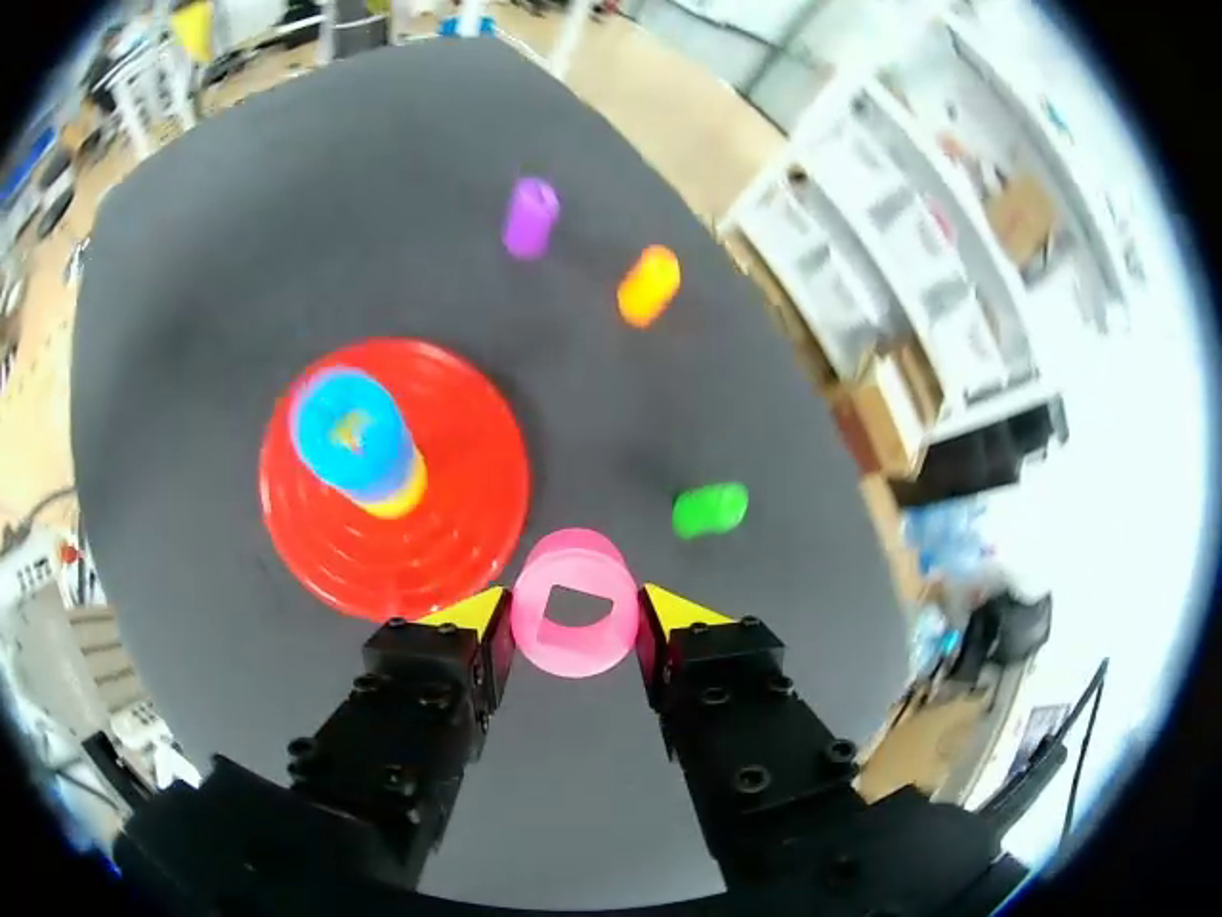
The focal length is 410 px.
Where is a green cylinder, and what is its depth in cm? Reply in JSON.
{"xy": [707, 509], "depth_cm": 25.5}
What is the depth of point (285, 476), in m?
0.187
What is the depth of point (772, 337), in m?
0.362
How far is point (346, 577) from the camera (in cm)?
18.8
